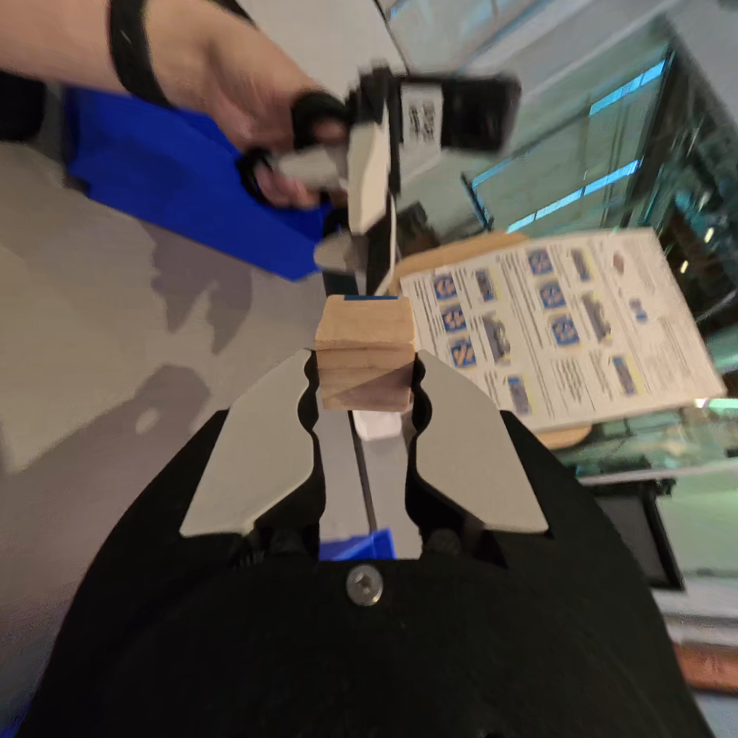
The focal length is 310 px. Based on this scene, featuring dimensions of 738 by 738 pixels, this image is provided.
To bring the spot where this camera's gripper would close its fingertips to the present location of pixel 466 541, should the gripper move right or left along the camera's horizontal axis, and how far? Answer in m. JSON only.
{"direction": "right", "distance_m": 0.022}

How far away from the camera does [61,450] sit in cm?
23.2

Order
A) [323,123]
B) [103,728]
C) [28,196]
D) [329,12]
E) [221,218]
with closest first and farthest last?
[103,728]
[323,123]
[28,196]
[221,218]
[329,12]

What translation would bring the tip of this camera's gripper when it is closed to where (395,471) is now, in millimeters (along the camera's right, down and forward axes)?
(52, 205, 453)

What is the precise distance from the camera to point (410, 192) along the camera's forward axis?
3.414 m

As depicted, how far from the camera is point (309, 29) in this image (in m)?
2.184

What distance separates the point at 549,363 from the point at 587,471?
5495mm

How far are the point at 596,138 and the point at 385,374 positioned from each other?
17.186 feet

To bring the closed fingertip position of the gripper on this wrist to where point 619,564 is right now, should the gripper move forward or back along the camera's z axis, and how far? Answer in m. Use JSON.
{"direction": "back", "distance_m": 0.089}

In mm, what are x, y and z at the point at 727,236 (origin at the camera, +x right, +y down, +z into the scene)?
(3505, -1295, 3028)

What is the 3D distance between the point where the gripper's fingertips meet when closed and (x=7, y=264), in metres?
0.299

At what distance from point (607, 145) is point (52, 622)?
5.619 m

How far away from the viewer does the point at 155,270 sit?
0.329 meters

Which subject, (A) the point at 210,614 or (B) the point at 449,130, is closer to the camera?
(A) the point at 210,614

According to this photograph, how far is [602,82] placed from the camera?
2.834m

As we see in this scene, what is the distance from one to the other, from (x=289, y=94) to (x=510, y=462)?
0.800 feet

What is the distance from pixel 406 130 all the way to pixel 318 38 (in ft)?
9.864

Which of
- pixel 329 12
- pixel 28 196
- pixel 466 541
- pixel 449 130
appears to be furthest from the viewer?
pixel 329 12

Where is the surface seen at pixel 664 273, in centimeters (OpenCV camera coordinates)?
(46.8, -15.2, 49.2)

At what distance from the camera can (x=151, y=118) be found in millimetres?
368

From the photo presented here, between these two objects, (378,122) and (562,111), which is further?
(562,111)

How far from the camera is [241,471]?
2.92 inches

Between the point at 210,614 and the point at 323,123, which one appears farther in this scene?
the point at 323,123

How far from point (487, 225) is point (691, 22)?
2560 mm

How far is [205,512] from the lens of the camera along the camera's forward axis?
6.5 cm

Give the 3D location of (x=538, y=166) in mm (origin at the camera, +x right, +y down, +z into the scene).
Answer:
(2161, -2582, 3943)

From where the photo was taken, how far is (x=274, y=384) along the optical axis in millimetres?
104
